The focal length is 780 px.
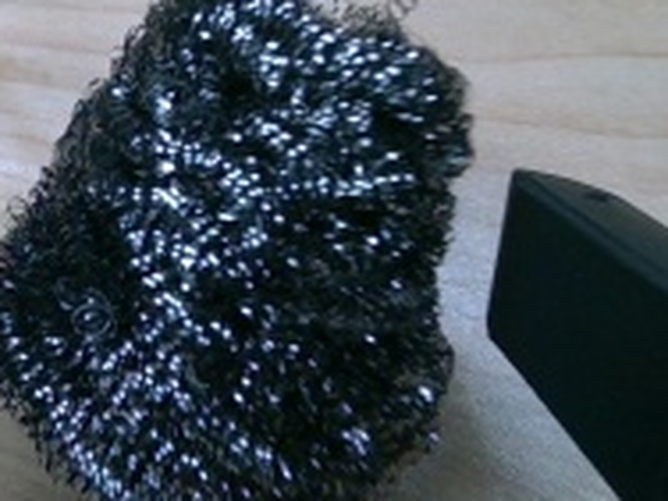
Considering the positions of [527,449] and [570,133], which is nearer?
[527,449]

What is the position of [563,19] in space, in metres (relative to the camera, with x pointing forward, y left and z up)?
(0.152, -0.042, 0.043)

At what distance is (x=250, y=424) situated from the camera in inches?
3.19

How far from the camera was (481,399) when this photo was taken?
12.3 centimetres

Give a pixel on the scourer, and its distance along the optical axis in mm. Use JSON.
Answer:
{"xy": [229, 257], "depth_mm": 79}

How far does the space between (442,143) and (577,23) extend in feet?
0.26

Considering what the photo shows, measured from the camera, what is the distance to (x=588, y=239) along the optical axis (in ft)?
0.28

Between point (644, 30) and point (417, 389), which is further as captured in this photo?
point (644, 30)

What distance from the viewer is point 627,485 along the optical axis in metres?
0.08

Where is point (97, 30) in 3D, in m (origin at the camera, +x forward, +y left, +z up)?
(0.143, 0.046, 0.043)

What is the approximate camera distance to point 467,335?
0.13m

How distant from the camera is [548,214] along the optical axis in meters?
0.09

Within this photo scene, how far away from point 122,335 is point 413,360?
0.03m

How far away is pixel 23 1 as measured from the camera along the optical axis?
0.473 feet

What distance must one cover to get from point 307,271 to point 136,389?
2.2 cm

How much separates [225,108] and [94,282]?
2.4 cm

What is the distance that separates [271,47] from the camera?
0.08 metres

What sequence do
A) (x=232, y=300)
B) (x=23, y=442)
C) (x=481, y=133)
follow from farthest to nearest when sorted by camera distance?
(x=481, y=133)
(x=23, y=442)
(x=232, y=300)
